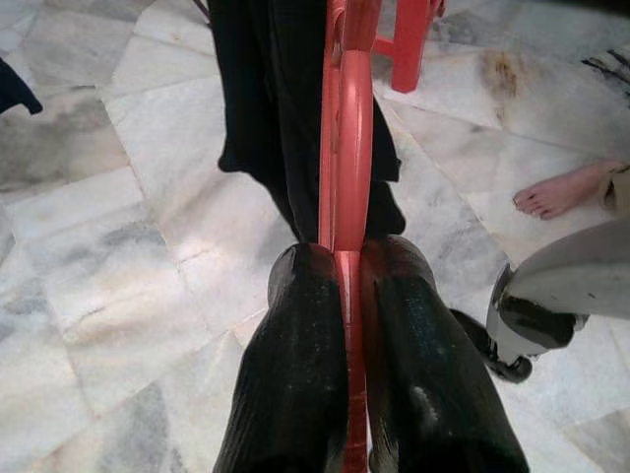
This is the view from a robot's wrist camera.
Which has the lower depth value, pixel (101, 49) or the red stool at (409, 44)? Use a full sentence.
Answer:
The nearer to the camera, of pixel (101, 49) and the red stool at (409, 44), is the red stool at (409, 44).
Which has the lower depth value, pixel (22, 324) or pixel (158, 50)? Use a full sentence.
Answer:
The nearer to the camera, of pixel (22, 324) and pixel (158, 50), is pixel (22, 324).
Which has the lower depth value, pixel (108, 96) or pixel (418, 29)? Use a full sentence.
Answer:
The nearer to the camera, of pixel (108, 96) and pixel (418, 29), is pixel (418, 29).
